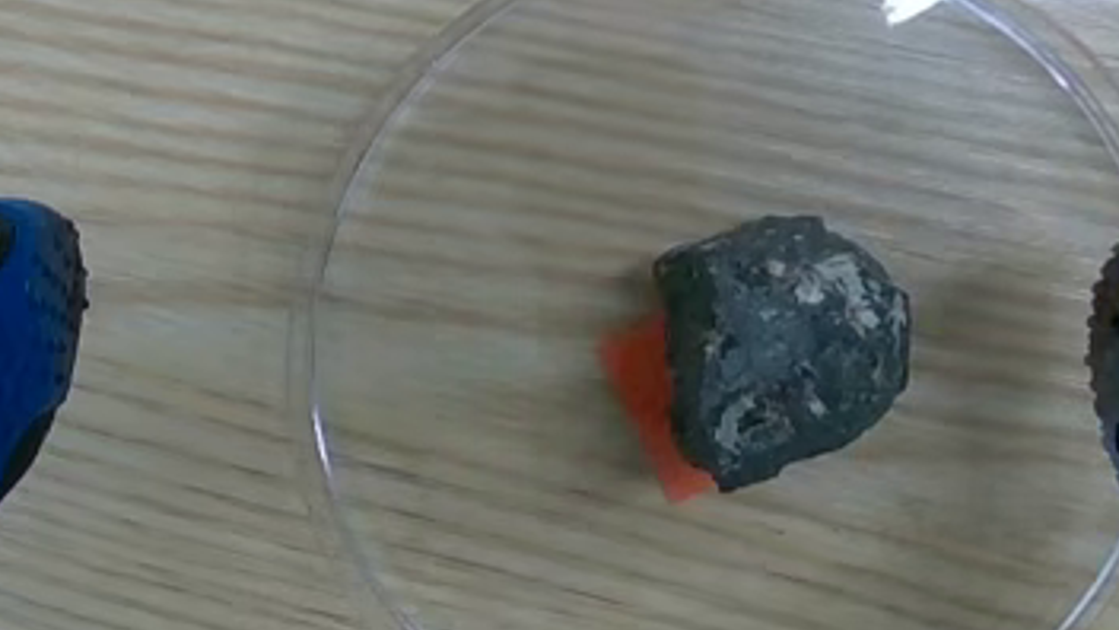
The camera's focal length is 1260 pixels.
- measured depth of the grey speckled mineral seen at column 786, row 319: 4.5 in
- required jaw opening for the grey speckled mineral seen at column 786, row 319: 0.9 in
